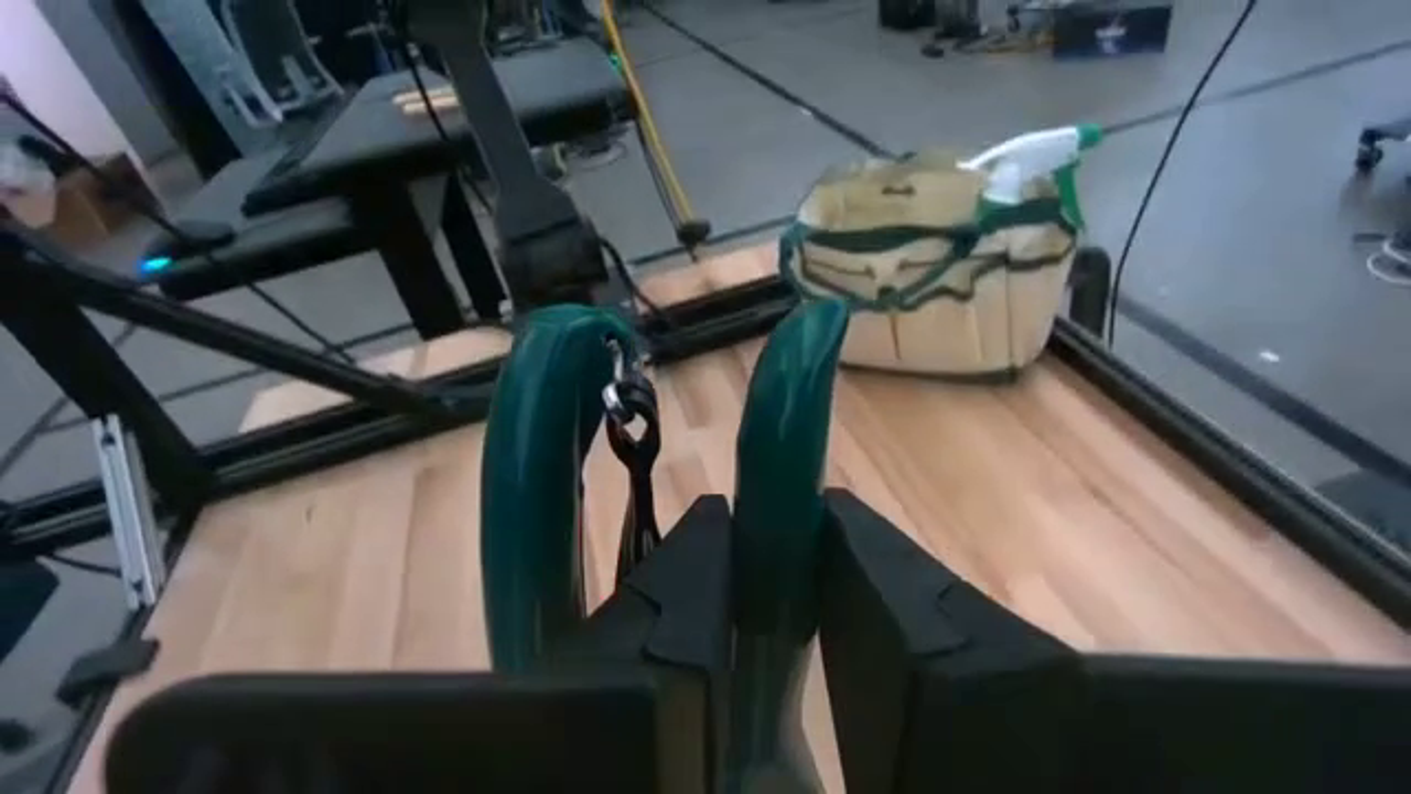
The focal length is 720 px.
Q1. Which side, right or left, should the arm veer to avoid clipping the green-and-white spray bottle at (x=1041, y=153)?
A1. left

Q2. To push the green-and-white spray bottle at (x=1041, y=153) off the farther of the photo's left and right edges, which side of it do I poke, left or right?
A2. right

Q3. Once the photo is flipped top to bottom, which side of the frame holds the bag at (x=942, y=267), left or right?
A3. right

Q4. Moving the bag at (x=942, y=267) the greatest distance sideways to touch a side border, which border, left or right, would it touch?
A4. left

